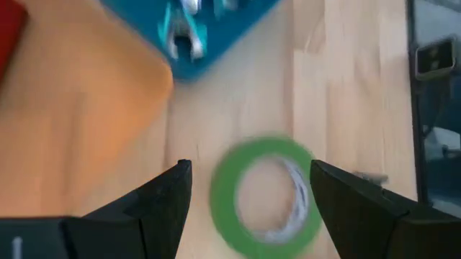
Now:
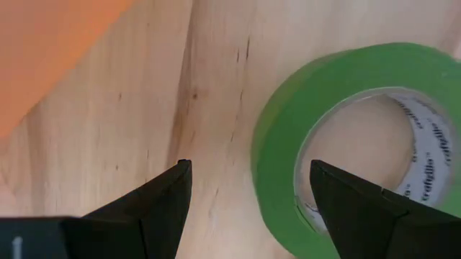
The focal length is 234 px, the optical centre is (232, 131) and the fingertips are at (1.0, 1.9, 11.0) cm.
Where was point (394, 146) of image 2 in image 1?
[281, 197]
